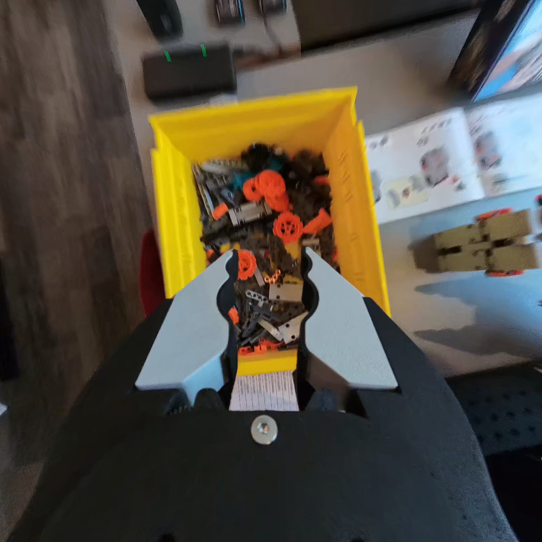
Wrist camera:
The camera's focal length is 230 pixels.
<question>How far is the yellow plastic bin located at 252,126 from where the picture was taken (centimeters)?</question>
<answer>25.5 centimeters</answer>
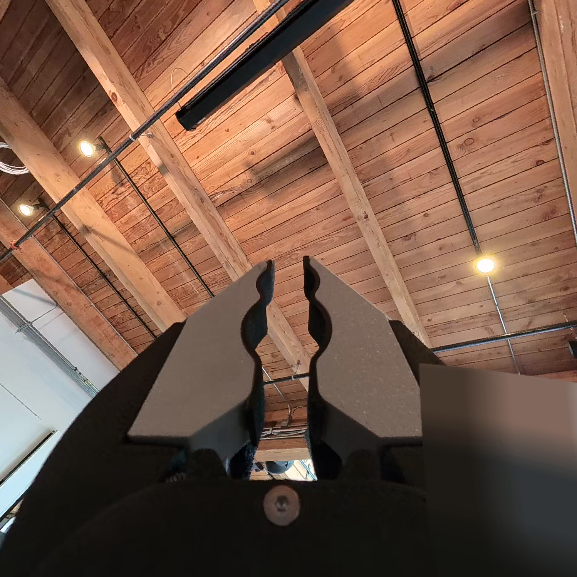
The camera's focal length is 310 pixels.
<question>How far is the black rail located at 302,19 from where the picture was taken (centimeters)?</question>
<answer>160.9 centimeters</answer>
